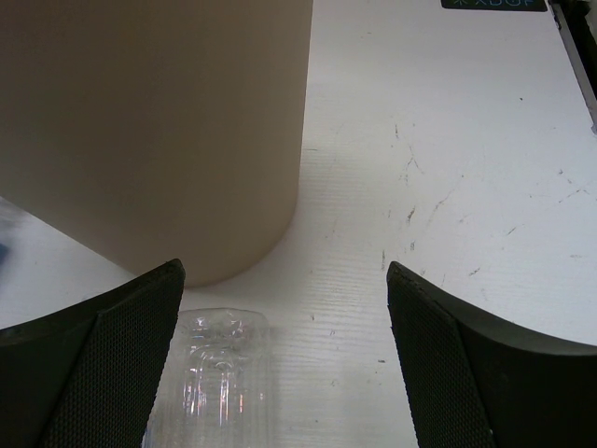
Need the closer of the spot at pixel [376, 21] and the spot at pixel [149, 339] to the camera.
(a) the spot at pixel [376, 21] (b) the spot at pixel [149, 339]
(b) the spot at pixel [149, 339]
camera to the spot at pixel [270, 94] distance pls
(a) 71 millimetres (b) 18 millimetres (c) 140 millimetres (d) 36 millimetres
(c) 140 millimetres
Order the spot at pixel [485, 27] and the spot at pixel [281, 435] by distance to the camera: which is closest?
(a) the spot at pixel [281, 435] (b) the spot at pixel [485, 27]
(a) the spot at pixel [281, 435]
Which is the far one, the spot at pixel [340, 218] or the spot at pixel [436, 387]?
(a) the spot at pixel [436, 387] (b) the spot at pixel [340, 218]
(b) the spot at pixel [340, 218]
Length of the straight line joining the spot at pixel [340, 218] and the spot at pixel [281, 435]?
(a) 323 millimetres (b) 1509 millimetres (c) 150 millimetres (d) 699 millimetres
(c) 150 millimetres
